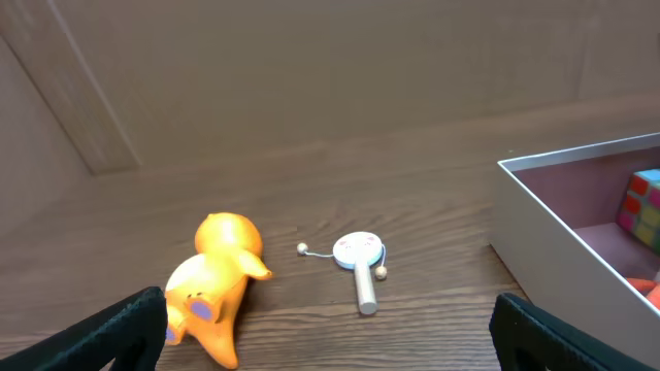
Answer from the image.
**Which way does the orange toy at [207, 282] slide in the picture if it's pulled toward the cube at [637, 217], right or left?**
right

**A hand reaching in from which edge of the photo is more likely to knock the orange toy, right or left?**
left

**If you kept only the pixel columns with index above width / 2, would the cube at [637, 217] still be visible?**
yes

